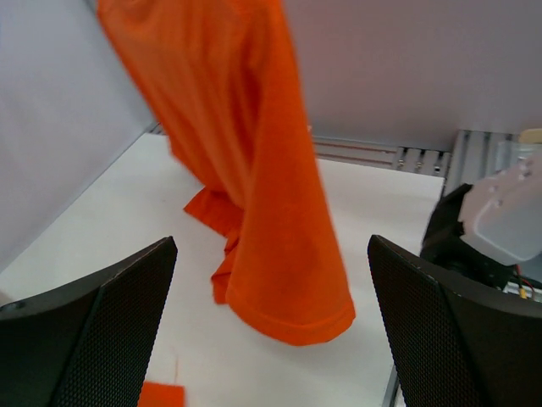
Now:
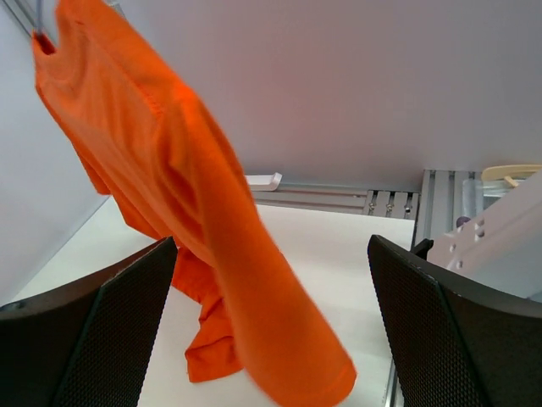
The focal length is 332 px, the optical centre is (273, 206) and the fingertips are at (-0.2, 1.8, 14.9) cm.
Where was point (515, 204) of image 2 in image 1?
out of view
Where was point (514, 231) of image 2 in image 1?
out of view
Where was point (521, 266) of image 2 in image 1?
out of view
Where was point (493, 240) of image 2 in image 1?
[540, 178]
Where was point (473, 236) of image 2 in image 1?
[517, 176]
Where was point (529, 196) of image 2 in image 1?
out of view
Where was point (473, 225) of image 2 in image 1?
[519, 167]
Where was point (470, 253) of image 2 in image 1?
[513, 191]
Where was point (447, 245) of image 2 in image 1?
[487, 187]
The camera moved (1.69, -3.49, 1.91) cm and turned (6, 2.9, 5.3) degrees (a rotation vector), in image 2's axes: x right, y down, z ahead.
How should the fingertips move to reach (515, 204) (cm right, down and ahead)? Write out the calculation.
Match in image 1: out of view, so can't triangulate
Estimated depth ≈ 20.7 cm
Right of the camera ≈ 15.3 cm
Down from the camera ≈ -0.1 cm
Offset = (right, down, depth) - fingertips = (15.3, -0.1, 20.7) - (-0.2, 1.8, 14.9) = (15.5, -1.9, 5.8) cm
Between the fingers? no
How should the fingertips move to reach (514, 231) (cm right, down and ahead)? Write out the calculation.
Match in image 1: out of view, so can't triangulate
Estimated depth ≈ 20.0 cm
Right of the camera ≈ 14.7 cm
Down from the camera ≈ 1.5 cm
Offset = (right, down, depth) - fingertips = (14.7, 1.5, 20.0) - (-0.2, 1.8, 14.9) = (14.9, -0.3, 5.1) cm
Between the fingers? no
